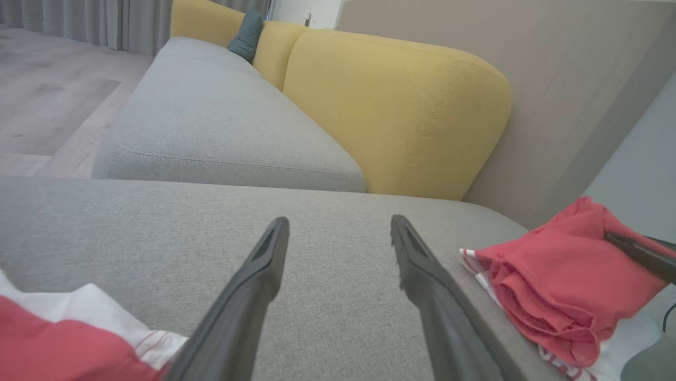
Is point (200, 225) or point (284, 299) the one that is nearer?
point (284, 299)

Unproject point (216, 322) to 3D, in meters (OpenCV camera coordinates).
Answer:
(-0.029, 0.029, 0.061)

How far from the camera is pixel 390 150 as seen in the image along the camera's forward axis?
67.1 cm

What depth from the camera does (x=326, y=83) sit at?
996 millimetres

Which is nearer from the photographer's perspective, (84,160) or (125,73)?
(84,160)

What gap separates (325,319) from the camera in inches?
7.88

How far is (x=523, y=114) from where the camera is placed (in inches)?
27.29

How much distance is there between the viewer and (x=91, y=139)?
3.264ft

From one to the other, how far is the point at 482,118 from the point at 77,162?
1277 mm

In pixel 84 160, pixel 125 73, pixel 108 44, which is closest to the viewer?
pixel 84 160

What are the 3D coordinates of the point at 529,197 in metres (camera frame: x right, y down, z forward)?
(0.510, -0.012, 0.673)

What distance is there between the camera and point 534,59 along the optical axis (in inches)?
26.40

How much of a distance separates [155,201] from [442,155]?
1.979 feet

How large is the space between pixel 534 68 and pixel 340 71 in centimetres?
58.1

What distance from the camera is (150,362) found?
130mm

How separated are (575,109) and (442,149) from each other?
12.87 inches

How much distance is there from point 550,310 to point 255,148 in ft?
1.724

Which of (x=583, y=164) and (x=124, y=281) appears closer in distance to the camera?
(x=124, y=281)

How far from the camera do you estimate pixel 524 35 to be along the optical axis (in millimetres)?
692

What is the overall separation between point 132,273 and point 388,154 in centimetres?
59.3

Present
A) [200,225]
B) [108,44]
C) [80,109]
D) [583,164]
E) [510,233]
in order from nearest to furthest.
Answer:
[200,225], [510,233], [583,164], [80,109], [108,44]

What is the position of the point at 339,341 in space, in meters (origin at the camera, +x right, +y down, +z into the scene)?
(0.001, 0.102, 0.189)

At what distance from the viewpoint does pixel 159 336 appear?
0.145 meters
